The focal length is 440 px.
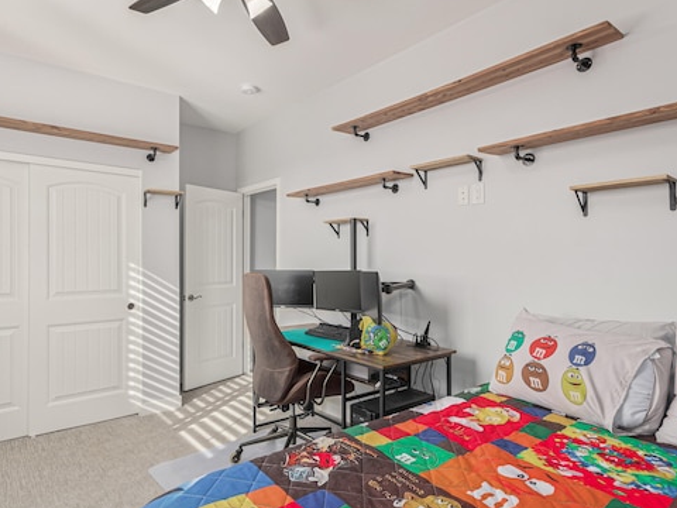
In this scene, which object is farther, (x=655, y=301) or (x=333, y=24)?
(x=333, y=24)

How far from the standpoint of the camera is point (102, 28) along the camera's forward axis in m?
2.71

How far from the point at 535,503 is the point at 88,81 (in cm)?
386

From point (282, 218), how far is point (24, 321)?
7.30 feet

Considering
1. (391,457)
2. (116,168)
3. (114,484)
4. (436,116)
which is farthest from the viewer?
(116,168)

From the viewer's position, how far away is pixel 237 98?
3882 mm

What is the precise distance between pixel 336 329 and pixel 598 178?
1.92 metres

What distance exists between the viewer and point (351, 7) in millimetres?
2530

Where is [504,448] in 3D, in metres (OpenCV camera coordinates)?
(0.54, 0.64, 1.45)

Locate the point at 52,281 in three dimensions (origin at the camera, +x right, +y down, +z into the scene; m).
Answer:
(-2.12, 0.21, 3.20)

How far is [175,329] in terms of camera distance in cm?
385

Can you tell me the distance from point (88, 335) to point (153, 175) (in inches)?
54.7

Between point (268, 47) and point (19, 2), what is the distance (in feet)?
4.65

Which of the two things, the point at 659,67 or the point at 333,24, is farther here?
the point at 333,24

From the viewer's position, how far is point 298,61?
3.20 meters

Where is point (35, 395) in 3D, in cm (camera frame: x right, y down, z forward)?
(-221, 103, 312)

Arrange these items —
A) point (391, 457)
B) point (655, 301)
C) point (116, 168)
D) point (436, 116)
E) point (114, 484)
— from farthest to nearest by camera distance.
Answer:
point (116, 168) → point (436, 116) → point (114, 484) → point (655, 301) → point (391, 457)

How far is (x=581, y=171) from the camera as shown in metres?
2.20

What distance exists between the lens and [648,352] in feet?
5.40

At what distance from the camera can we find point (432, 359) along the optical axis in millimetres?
2481

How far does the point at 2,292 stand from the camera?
9.85ft

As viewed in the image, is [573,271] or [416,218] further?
[416,218]

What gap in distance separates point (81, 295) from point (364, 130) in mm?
2507
